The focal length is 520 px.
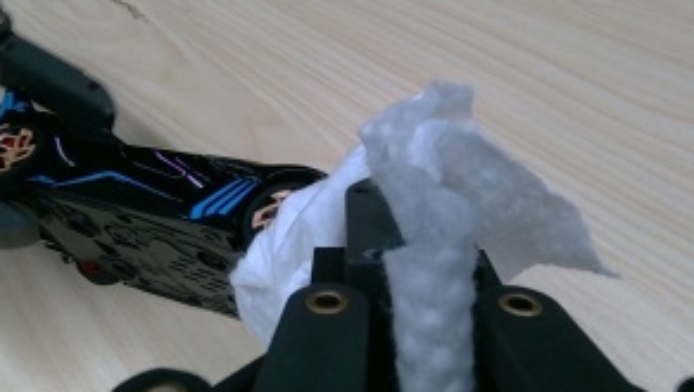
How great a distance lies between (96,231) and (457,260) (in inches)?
4.72

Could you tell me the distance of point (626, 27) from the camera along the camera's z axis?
0.252m

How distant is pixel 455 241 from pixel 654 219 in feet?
0.466

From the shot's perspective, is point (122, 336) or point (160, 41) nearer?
point (122, 336)

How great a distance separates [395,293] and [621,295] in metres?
0.127

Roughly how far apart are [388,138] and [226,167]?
50 millimetres

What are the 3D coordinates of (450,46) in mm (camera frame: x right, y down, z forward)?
(52, -75, 256)

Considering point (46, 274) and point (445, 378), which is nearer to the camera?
point (445, 378)

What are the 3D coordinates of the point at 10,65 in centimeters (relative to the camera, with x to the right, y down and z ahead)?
(-10.6, -4.1, 16.0)

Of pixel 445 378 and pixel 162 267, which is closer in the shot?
pixel 445 378

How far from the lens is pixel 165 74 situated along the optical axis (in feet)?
0.868

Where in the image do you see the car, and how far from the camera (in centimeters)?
(136, 205), 13.4 centimeters

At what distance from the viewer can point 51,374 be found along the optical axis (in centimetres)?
17.2

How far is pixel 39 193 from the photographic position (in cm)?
14.2

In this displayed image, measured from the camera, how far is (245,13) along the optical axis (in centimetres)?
29.2

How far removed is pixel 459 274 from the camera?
0.075 meters

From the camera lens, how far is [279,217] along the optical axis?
11.3cm

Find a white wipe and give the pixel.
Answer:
(455, 191)

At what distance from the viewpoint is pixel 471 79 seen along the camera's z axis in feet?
0.785
